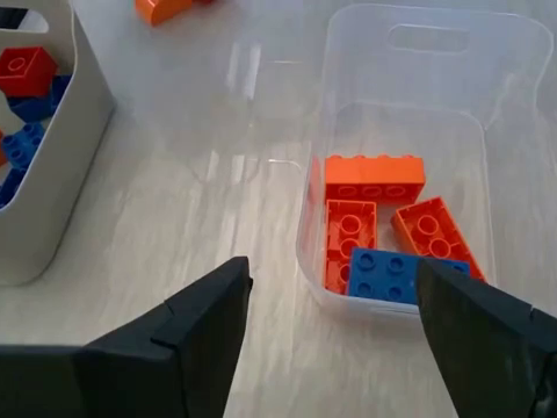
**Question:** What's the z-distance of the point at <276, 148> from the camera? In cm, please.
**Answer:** Around 30 centimetres

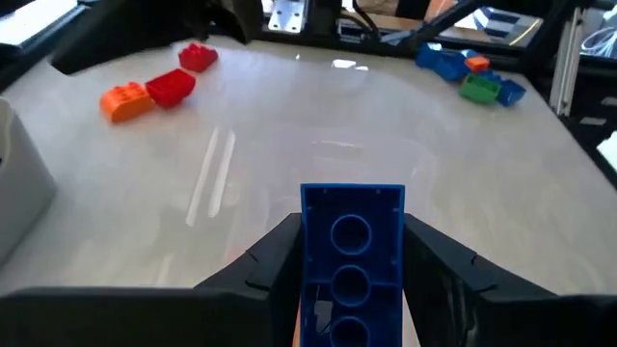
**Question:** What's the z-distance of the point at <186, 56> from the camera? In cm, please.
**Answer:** Around 41 centimetres

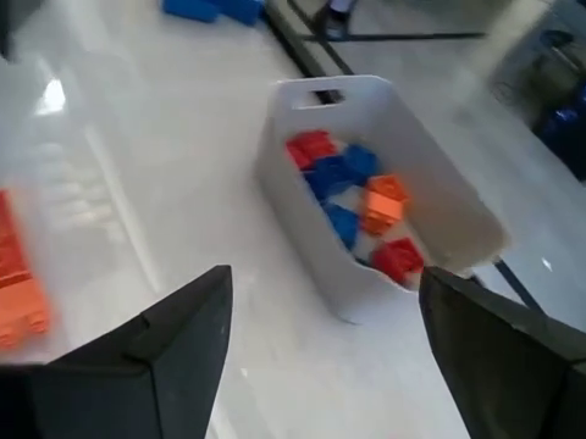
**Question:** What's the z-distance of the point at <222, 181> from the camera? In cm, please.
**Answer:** Around 35 centimetres

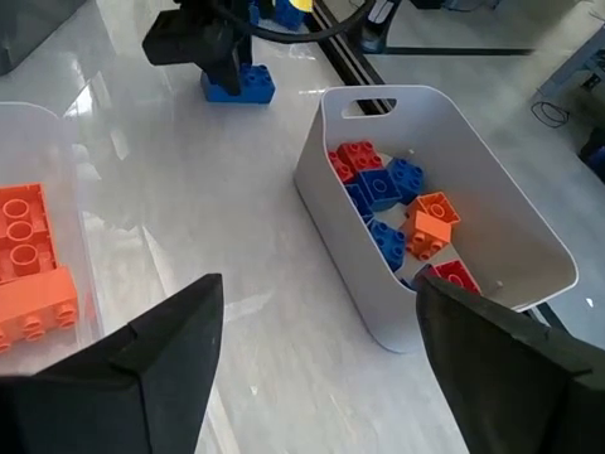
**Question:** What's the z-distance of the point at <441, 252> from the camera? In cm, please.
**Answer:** Around 37 centimetres

